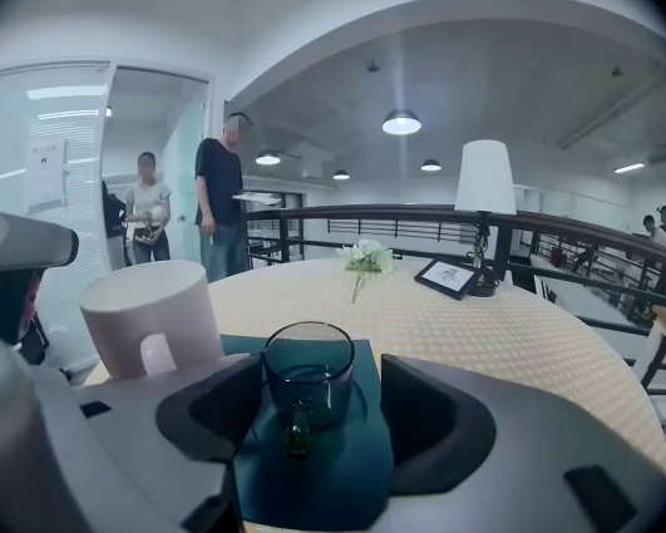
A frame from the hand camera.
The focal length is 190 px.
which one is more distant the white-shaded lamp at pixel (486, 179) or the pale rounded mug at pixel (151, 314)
The white-shaded lamp
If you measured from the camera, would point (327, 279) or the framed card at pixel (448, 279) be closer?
The framed card at pixel (448, 279)
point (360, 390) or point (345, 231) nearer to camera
Point (360, 390)
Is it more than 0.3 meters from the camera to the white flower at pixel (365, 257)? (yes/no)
Yes
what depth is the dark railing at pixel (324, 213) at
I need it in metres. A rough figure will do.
1.11 meters
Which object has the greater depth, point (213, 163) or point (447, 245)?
Point (447, 245)
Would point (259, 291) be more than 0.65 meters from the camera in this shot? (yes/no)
No
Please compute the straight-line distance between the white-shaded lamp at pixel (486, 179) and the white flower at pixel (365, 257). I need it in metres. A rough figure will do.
0.39 meters
